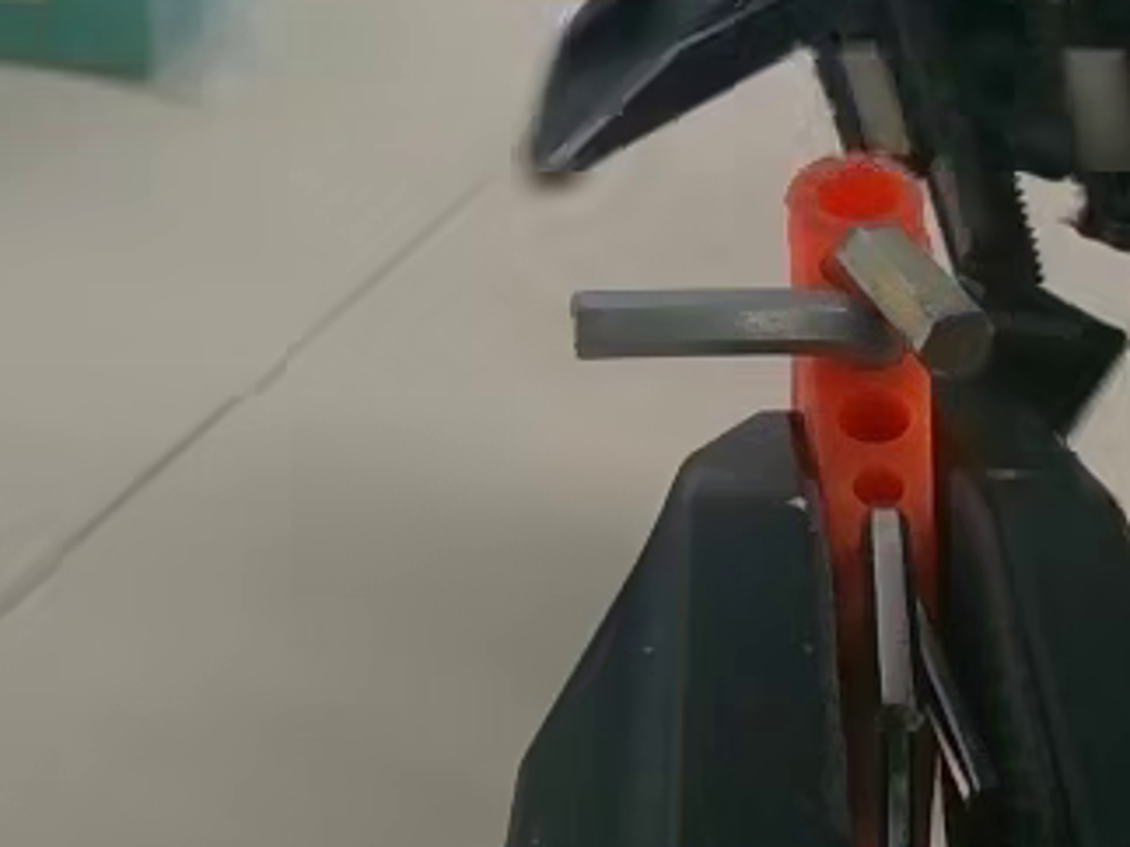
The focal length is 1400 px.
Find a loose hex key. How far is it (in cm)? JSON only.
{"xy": [718, 330], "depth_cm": 8.9}
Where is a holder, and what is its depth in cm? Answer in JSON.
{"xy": [823, 376], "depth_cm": 8.5}
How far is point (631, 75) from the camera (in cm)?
14.1
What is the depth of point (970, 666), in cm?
7.4
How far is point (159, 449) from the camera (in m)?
0.390
